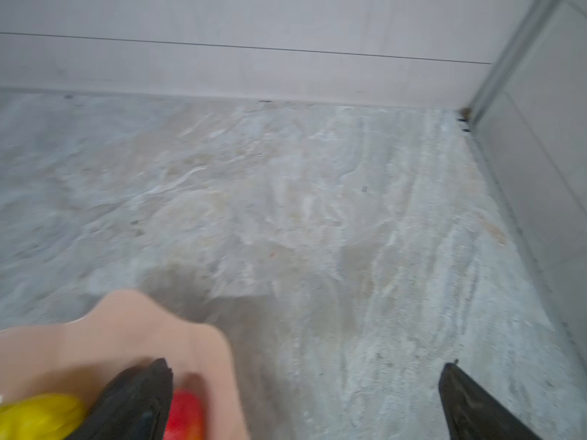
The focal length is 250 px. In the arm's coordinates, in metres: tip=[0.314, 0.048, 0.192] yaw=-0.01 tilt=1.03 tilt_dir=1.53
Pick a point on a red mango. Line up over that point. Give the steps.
Red mango: at (185, 415)
Spot straight below the gripper: (306, 386)
Error right in the image ≈ -0.103 m
Error up in the image ≈ -0.020 m
Image right, in the arm's axes = (cos(yaw), sin(yaw)) = (cos(-0.01), sin(-0.01)) = (1.000, -0.010)
Image up, in the arm's axes = (-sin(yaw), cos(yaw)) = (0.010, 1.000)
Move = error right × image right + error up × image up = -0.103 × (1.000, -0.010) + (-0.020) × (0.010, 1.000) = (-0.103, -0.019) m
Goal = tip + move = (0.314, 0.048) + (-0.103, -0.019) = (0.211, 0.029) m
Distance to move = √((-0.103)² + (-0.019)²) = 0.105 m
Lined up before the move (within 0.02 m)? 0.105 ≥ 0.02, so no
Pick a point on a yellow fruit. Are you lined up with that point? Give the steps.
Yellow fruit: at (31, 415)
Spot straight below the gripper: (306, 386)
Error right in the image ≈ -0.206 m
Error up in the image ≈ -0.017 m
Image right, in the arm's axes = (cos(yaw), sin(yaw)) = (cos(-0.01), sin(-0.01)) = (1.000, -0.010)
Image up, in the arm's axes = (-sin(yaw), cos(yaw)) = (0.010, 1.000)
Move = error right × image right + error up × image up = -0.206 × (1.000, -0.010) + (-0.017) × (0.010, 1.000) = (-0.206, -0.015) m
Goal = tip + move = (0.314, 0.048) + (-0.206, -0.015) = (0.108, 0.033) m
Distance to move = √((-0.206)² + (-0.015)²) = 0.207 m
Lined up (within 0.02 m)? 0.207 ≥ 0.02, so no
